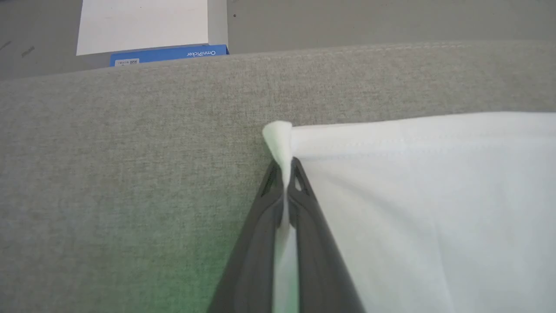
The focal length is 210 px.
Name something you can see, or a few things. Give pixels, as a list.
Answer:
- garment [435, 195]

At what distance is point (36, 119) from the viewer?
105 millimetres
